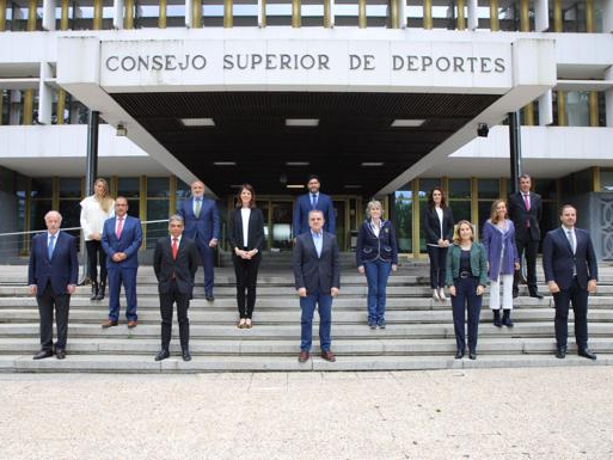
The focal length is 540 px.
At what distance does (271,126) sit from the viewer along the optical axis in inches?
404

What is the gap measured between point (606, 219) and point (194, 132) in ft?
58.4

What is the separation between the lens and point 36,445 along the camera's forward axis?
394cm

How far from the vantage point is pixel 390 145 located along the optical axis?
11715 mm

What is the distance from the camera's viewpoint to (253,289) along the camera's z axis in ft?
23.8

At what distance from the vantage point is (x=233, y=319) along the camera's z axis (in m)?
7.66

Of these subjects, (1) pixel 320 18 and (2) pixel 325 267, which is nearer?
(2) pixel 325 267

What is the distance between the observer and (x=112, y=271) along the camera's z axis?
719 cm

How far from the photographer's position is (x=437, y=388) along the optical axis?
5.57 m

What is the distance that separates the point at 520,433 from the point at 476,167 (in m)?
18.8

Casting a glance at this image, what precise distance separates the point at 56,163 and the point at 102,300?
1470 centimetres

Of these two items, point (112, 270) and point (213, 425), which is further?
point (112, 270)

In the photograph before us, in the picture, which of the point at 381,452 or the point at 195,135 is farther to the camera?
the point at 195,135

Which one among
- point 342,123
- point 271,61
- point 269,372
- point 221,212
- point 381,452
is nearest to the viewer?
point 381,452

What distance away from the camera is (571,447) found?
395 cm

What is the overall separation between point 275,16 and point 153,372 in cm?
1818

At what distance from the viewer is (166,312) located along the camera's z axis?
20.9ft

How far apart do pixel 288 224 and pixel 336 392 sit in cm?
1780

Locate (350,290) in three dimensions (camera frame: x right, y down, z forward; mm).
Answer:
(709, 981, 8744)

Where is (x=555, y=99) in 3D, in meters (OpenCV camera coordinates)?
(9.91, -5.20, 21.92)

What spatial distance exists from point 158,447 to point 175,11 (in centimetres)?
2101

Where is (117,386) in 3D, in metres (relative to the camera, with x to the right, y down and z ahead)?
(-1.99, 1.65, 5.65)

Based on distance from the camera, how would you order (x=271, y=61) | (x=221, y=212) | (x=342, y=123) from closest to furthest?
(x=271, y=61) < (x=342, y=123) < (x=221, y=212)
